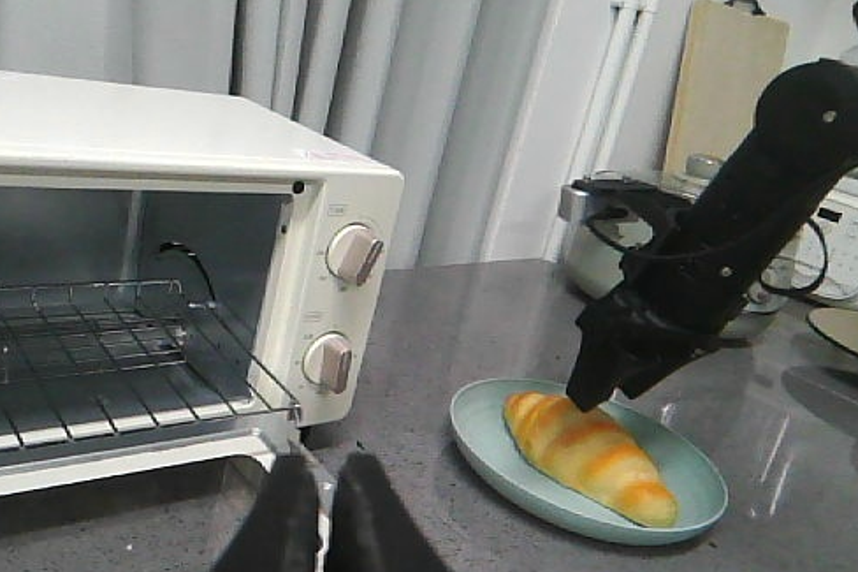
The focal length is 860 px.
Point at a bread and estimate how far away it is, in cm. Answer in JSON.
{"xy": [581, 447], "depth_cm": 61.4}
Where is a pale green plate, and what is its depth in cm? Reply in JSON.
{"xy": [487, 446], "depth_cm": 64.1}
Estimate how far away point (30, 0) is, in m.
0.659
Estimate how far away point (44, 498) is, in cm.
48.7
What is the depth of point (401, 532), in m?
0.091
